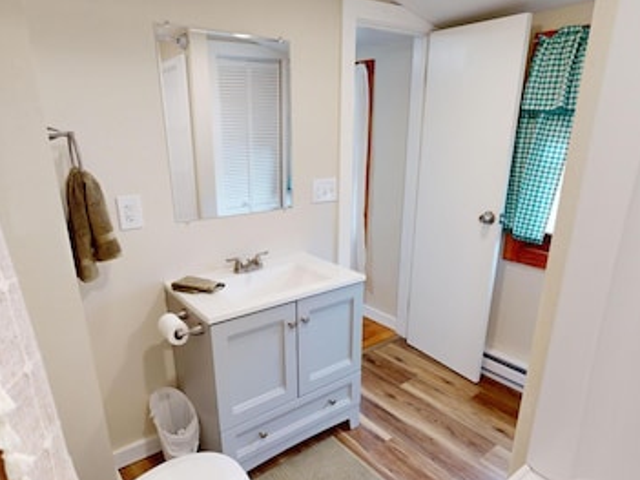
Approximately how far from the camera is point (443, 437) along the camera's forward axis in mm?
1973

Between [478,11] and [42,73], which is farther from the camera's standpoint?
[478,11]

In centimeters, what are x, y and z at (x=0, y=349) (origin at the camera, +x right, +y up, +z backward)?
(-25, -9, -33)

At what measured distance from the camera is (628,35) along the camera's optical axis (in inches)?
31.6

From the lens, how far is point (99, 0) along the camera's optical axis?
149 cm

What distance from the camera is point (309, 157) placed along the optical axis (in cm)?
209

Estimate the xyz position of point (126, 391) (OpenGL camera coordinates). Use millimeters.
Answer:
(-822, -649, -1752)

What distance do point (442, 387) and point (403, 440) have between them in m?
0.53

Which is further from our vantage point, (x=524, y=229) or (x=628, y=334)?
(x=524, y=229)

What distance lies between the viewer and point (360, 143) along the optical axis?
3105 mm

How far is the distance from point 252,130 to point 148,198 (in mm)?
540

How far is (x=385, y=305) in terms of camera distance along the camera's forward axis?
10.2 feet

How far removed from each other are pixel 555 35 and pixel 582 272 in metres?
1.54

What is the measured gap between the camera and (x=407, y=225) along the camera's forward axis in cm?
271

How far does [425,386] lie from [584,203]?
1.76 m

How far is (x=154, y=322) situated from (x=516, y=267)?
1891 mm

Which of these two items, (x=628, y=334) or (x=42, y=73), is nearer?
(x=628, y=334)

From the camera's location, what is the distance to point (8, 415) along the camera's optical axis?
1.03 feet

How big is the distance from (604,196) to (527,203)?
136cm

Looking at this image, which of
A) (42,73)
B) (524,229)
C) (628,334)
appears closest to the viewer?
(628,334)

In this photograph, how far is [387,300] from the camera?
10.2 ft

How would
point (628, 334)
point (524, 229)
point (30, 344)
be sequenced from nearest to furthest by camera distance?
point (30, 344) < point (628, 334) < point (524, 229)

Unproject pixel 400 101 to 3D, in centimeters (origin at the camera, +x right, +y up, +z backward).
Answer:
(50, 86, -274)
